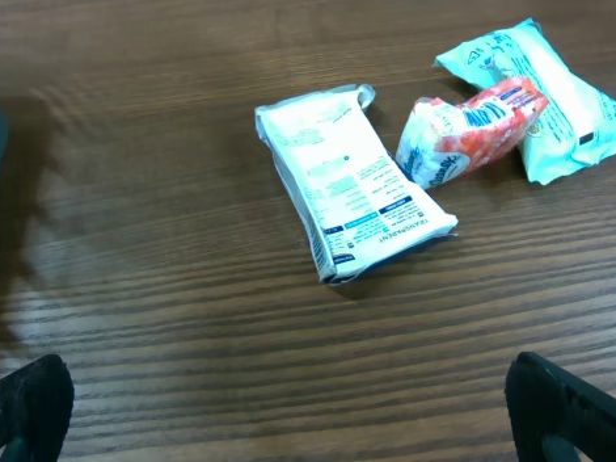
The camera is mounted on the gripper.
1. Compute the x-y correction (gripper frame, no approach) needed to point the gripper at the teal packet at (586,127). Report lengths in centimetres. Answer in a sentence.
It needs 17.1 centimeters to the right and 1.6 centimeters up.
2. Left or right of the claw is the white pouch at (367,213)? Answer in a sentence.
The answer is right.
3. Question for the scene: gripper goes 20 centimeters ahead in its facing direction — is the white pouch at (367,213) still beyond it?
no
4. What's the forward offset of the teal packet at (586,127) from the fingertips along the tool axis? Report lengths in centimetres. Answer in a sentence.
I'd say 17.4 centimeters.
